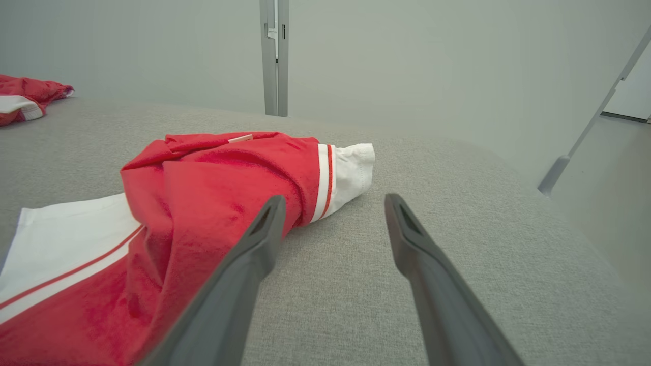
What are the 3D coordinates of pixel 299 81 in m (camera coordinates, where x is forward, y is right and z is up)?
(0.768, -0.075, 0.313)

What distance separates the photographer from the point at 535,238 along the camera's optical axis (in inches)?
10.93

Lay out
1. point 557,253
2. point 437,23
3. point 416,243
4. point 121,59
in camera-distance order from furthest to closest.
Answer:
point 121,59
point 437,23
point 557,253
point 416,243

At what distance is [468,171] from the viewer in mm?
384

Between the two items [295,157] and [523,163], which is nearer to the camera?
[295,157]

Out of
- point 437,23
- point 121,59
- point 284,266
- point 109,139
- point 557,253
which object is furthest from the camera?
point 121,59

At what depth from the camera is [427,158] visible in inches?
15.77

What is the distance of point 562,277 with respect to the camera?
9.40 inches

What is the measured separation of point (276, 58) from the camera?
28.89 inches

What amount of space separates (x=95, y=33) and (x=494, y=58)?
1.169 metres

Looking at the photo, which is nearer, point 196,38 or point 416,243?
point 416,243

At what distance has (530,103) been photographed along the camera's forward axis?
0.741 meters

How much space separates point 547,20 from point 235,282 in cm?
93.6

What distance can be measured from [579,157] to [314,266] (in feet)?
3.661

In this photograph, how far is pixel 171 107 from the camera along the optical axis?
1.545 feet

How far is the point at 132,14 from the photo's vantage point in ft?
2.242

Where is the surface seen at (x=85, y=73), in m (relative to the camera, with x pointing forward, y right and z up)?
(0.782, -0.781, 0.359)

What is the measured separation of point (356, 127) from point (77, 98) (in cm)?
56.9

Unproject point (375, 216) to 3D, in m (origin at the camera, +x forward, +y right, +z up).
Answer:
(0.271, 0.055, -0.037)

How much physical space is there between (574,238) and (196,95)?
0.943 m

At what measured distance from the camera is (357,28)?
676 mm

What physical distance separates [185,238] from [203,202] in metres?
0.031

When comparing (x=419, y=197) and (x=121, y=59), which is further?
(x=121, y=59)
